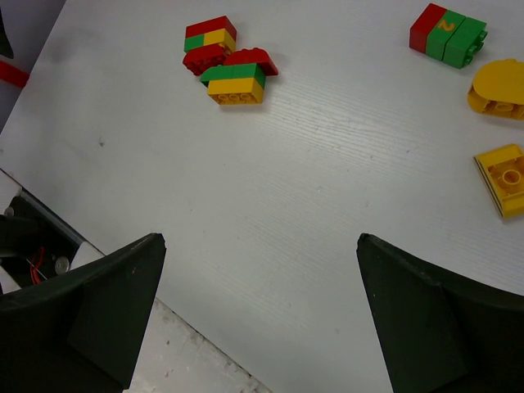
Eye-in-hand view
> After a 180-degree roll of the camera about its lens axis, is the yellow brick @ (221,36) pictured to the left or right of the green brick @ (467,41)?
right
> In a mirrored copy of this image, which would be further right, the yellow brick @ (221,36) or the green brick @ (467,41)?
the yellow brick
